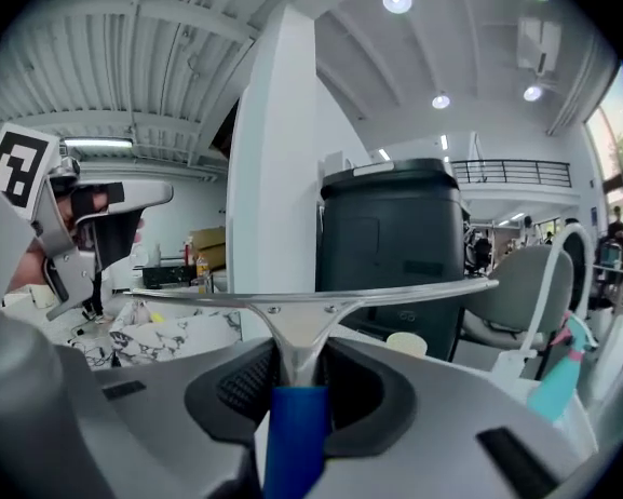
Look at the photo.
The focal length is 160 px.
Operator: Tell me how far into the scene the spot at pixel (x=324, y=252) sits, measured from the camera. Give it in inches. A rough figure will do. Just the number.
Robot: 26
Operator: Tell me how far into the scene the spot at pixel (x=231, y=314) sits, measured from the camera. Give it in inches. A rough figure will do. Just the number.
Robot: 21
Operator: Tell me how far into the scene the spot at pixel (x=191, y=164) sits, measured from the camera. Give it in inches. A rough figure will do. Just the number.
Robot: 102
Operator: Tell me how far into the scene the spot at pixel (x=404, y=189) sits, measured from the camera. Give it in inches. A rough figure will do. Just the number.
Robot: 18
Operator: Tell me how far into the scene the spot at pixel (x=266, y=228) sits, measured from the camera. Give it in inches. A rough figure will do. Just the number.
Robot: 18
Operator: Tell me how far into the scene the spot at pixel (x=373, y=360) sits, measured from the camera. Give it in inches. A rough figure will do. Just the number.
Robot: 3
